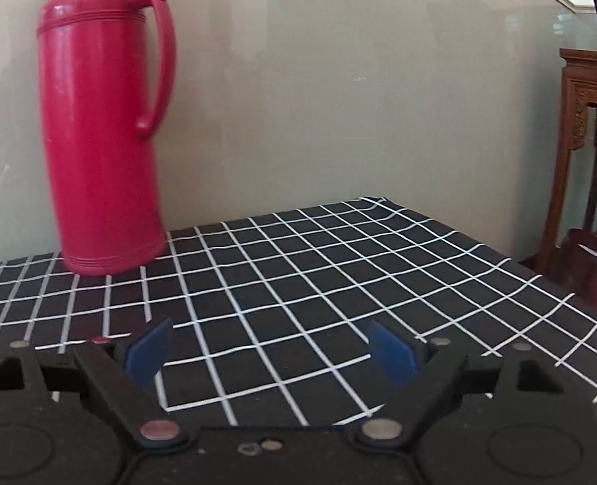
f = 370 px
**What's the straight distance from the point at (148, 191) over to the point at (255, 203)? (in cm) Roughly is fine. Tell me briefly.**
The point at (255, 203) lies at a distance from the point at (148, 191) of about 19 cm.

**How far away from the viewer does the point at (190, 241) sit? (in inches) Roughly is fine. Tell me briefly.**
Along the camera's viewing axis, the point at (190, 241) is 18 in out.

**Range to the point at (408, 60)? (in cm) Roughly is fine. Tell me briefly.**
In camera coordinates, the point at (408, 60) has a depth of 58 cm.

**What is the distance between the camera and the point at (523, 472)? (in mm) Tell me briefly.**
Seen from the camera, the point at (523, 472) lies at a depth of 43 mm.

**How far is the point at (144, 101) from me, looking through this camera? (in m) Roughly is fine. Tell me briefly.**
In camera coordinates, the point at (144, 101) has a depth of 0.35 m.

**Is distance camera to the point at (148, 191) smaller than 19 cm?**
no

